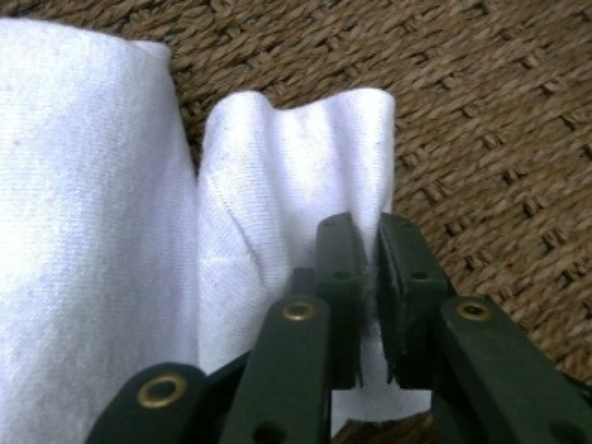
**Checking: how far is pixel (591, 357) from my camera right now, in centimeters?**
11.3 centimeters

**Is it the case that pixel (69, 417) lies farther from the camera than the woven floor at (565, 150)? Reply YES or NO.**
NO

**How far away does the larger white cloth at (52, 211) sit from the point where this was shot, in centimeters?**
7.5 centimeters

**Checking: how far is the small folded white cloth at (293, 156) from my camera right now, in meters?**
0.097 meters

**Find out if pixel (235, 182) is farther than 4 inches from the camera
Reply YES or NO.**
NO

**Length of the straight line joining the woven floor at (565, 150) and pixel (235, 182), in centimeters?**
10.6 centimeters

